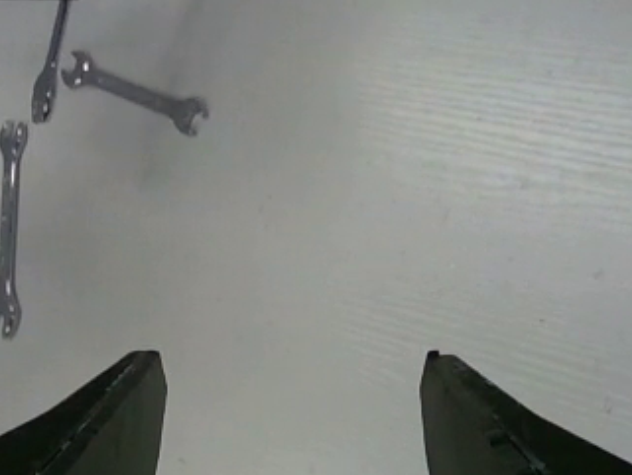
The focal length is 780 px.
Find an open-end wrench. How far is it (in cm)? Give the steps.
Pixel: (4, 308)
Opposite edges: (3, 338), (10, 121)
Size in the image = √((10 - 3)² + (338 - 121)²) = 217 px
True size ≈ 14.9 cm
Depth = focal length · true size / size in the image = 780 · 14.9 / 217 = 53.6 cm
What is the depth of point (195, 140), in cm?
43.9
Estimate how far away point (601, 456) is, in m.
0.09
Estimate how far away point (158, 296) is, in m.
0.44
